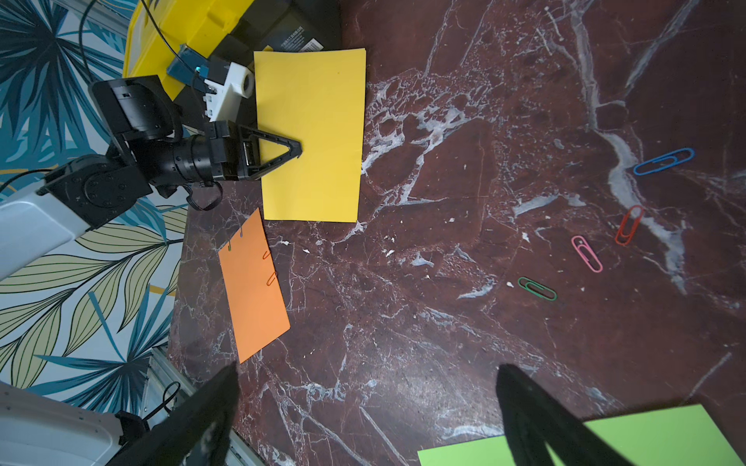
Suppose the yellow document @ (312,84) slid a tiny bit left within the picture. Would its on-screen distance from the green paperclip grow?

yes

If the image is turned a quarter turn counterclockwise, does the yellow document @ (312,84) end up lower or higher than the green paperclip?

lower

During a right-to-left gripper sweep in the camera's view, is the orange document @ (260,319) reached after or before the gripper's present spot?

after

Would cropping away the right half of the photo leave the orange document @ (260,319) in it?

yes

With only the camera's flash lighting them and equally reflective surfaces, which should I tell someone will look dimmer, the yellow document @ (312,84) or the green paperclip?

the yellow document

